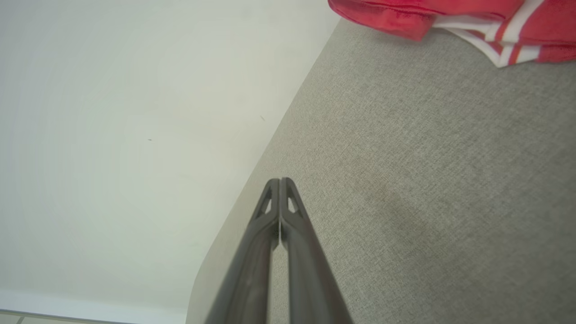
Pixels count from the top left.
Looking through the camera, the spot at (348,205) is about 19 centimeters away.
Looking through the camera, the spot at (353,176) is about 20 centimeters away.
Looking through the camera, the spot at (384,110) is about 19 centimeters away.
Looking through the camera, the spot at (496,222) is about 10 centimeters away.
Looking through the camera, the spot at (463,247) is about 11 centimeters away.
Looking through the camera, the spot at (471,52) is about 14 centimeters away.
